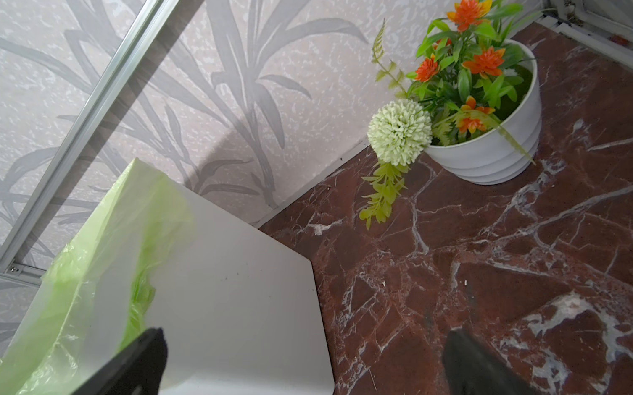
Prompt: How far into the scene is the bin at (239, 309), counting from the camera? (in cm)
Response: About 32.3 cm

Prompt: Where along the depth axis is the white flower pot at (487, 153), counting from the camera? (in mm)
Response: About 290 mm

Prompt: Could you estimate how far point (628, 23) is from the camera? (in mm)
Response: About 378 mm

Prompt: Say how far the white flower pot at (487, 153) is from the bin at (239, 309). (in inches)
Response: About 12.0 in

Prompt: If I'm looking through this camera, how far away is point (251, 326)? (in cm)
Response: About 32.6 cm

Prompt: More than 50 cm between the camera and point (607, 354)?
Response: No

